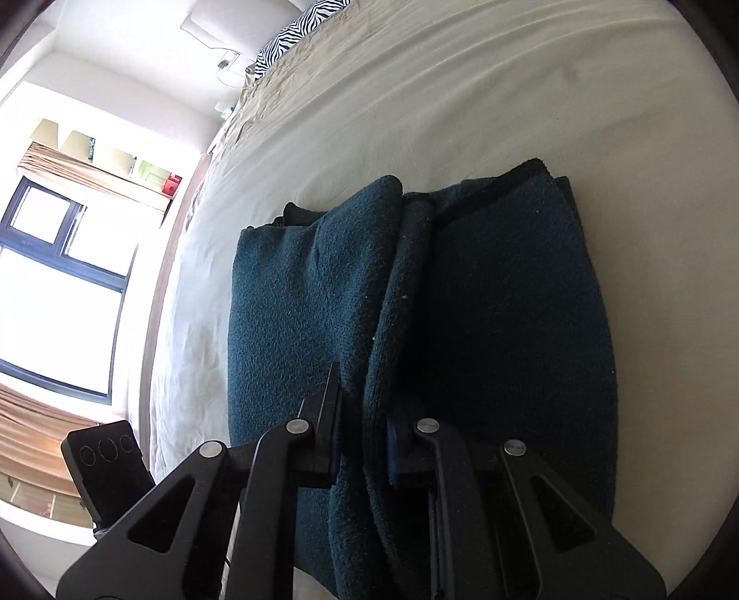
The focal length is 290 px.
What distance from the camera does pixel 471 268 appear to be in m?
0.142

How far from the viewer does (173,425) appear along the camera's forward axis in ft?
1.521

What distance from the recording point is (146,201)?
185.9cm

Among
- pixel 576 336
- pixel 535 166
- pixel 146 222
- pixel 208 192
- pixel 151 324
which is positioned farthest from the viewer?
pixel 146 222

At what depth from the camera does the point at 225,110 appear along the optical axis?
1.502 metres

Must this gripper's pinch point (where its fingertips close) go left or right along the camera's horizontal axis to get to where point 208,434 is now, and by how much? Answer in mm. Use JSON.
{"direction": "left", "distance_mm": 229}

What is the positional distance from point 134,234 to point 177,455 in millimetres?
2505

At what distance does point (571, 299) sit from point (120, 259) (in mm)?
2887

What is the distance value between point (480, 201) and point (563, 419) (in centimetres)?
12.4

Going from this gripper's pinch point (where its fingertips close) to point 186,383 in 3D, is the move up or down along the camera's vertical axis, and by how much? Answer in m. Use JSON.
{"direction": "down", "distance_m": 0.125}

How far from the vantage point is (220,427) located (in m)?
0.321

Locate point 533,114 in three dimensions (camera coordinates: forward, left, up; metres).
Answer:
(0.157, -0.132, 0.141)

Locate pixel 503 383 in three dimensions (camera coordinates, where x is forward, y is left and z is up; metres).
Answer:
(0.121, -0.067, -0.041)

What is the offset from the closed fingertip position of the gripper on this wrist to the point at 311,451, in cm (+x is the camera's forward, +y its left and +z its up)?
(-5.8, 1.5, -0.7)

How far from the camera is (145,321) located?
4.384ft

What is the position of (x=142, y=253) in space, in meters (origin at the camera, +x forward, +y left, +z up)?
(1.970, 1.946, 0.384)

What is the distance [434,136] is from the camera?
218 millimetres

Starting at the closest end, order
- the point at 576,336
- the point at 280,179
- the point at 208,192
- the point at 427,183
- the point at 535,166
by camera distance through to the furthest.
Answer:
the point at 576,336, the point at 535,166, the point at 427,183, the point at 280,179, the point at 208,192

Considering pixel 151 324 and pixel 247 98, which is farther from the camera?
pixel 151 324

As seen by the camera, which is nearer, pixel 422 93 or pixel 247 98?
pixel 422 93

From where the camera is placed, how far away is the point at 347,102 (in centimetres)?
34.5

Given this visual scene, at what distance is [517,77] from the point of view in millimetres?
170

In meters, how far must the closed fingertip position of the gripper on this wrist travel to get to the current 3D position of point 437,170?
0.170

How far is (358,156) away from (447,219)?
6.88 inches

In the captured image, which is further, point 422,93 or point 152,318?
point 152,318

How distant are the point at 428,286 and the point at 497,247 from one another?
4.3 centimetres

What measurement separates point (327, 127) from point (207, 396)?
43.1cm
